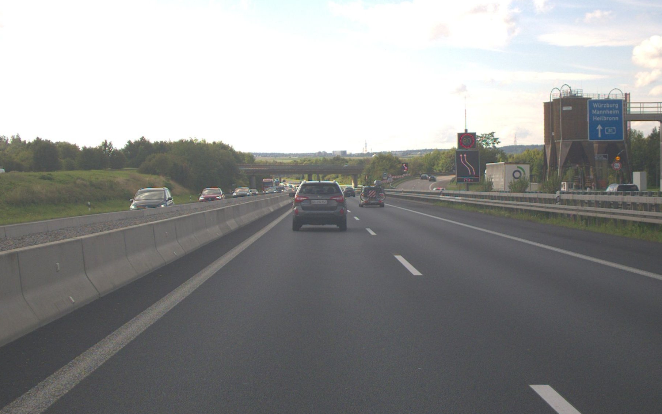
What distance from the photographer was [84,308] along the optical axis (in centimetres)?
1492

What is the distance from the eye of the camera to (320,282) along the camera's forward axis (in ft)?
63.9

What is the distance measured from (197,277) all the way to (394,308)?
576 cm

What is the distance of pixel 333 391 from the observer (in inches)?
368

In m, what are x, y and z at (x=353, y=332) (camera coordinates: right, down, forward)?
(0.23, 1.30, 13.06)

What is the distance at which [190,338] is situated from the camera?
1254cm

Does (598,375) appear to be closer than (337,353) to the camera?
Yes

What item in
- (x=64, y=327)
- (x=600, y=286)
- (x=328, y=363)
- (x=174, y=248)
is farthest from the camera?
(x=174, y=248)

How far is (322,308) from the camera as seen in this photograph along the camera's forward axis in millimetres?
15567

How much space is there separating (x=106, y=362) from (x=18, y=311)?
1.95 m

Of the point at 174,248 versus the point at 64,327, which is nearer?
the point at 64,327

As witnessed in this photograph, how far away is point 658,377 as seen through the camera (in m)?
9.91

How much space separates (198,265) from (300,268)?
2.10 m

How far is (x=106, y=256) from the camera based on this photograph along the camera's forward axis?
1744 cm

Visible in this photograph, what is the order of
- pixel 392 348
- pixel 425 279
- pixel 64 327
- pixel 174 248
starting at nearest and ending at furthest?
pixel 392 348 < pixel 64 327 < pixel 425 279 < pixel 174 248

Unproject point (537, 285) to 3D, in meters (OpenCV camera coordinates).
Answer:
(3.14, 1.19, 19.03)

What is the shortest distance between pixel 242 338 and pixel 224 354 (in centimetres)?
114

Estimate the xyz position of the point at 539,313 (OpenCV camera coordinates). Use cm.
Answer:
(249, 127, 1495)

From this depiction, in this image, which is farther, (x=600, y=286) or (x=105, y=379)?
(x=600, y=286)

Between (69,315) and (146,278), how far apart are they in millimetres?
5786

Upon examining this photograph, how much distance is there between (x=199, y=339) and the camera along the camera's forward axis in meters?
12.4

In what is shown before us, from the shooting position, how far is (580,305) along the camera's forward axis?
52.7 feet

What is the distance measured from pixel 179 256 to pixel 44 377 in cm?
1443
